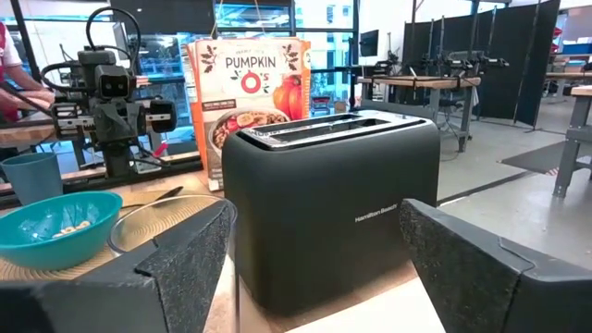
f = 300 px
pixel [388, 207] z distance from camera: 31.2 centimetres
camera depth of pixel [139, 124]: 52.7 centimetres
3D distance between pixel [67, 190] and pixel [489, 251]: 75.6 centimetres
